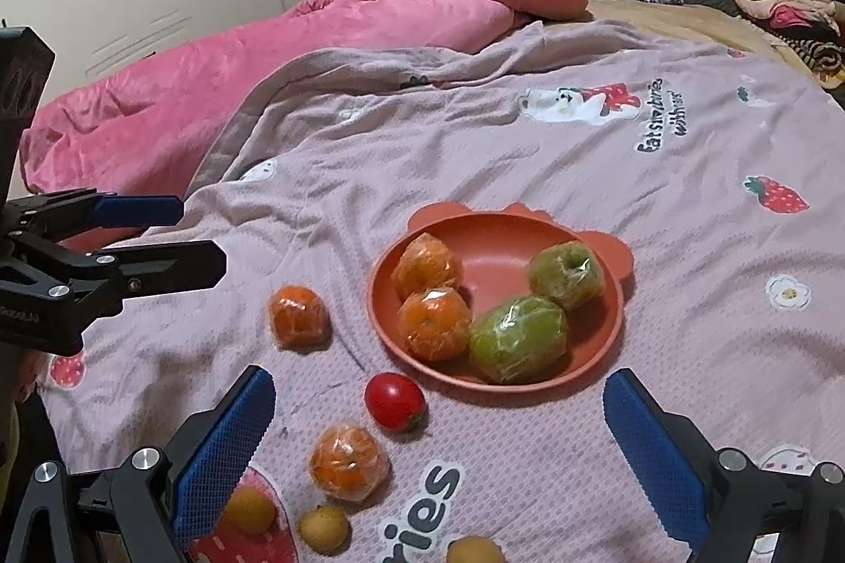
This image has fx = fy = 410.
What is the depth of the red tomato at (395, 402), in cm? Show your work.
Physical size ≈ 3.4 cm
Opposite edges: (380, 372), (410, 432)
Size in pixels = √((410 − 380)² + (432 − 372)²) = 67 px
Depth = focal length × physical size ÷ size in pixels = 410 × 3.4 ÷ 67 = 20.8 cm
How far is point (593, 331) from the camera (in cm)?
21.8
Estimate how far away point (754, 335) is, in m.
0.186
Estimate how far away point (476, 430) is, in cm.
19.5
